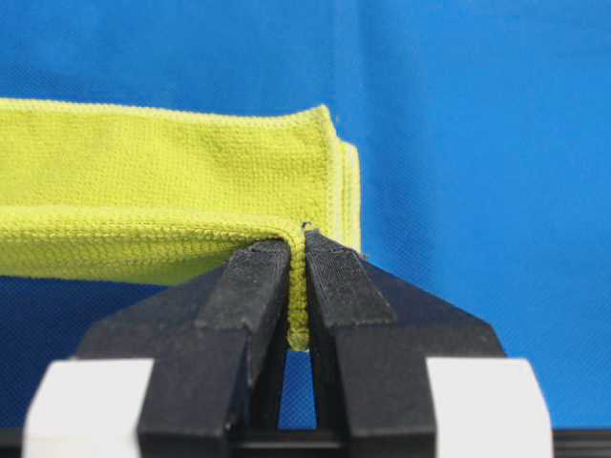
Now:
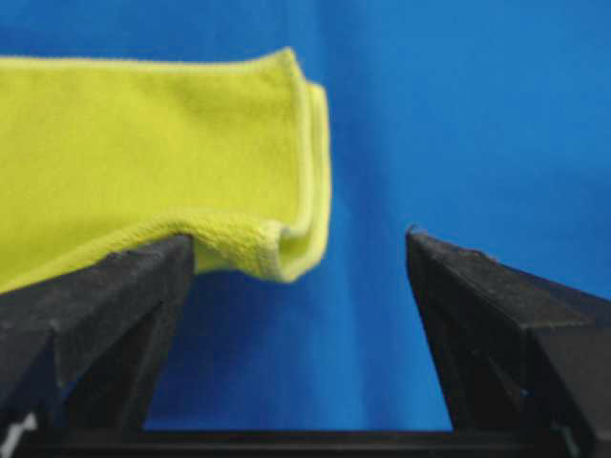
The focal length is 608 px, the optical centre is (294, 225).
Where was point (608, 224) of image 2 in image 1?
out of view
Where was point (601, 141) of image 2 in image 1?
out of view
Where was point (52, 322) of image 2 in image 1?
on the gripper
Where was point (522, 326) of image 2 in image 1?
on the gripper
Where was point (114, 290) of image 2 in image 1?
on the gripper
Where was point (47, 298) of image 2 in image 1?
on the gripper
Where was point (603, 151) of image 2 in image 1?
out of view
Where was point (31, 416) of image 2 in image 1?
on the gripper
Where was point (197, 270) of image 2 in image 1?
moved
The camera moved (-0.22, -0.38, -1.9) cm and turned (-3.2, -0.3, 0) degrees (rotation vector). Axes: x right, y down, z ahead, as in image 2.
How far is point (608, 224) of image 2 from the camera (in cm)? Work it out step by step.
Match in image 1: out of view, so can't triangulate
Depth by eye ≈ 20.4 cm
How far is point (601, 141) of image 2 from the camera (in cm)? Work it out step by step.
Match in image 1: out of view, so can't triangulate
Depth by eye ≈ 20.9 cm
